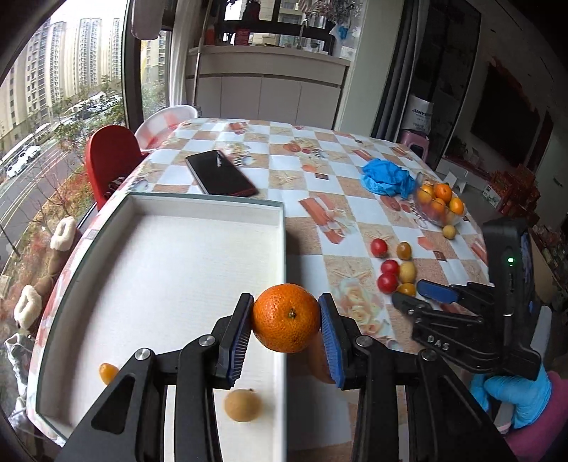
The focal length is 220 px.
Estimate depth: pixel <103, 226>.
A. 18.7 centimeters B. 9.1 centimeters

A. 18.7 centimeters

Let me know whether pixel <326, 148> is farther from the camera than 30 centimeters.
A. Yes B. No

A. Yes

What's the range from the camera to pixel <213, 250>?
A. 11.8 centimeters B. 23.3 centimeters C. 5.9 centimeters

B. 23.3 centimeters

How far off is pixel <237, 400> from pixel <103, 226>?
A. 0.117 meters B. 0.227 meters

B. 0.227 meters

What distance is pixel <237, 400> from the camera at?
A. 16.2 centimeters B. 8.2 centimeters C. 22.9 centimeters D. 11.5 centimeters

D. 11.5 centimeters

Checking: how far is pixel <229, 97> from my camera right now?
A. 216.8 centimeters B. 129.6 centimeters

B. 129.6 centimeters

